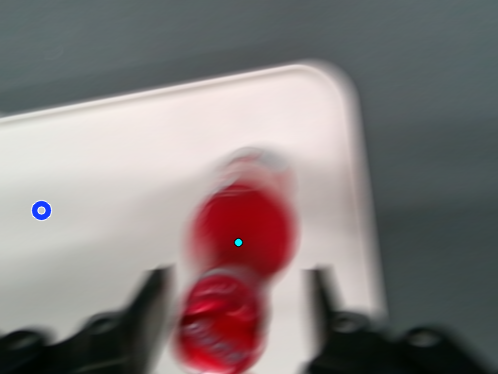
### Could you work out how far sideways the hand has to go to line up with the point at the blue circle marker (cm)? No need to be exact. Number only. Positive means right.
-16

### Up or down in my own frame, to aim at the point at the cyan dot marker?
up

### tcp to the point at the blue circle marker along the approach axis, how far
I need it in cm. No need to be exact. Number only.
15

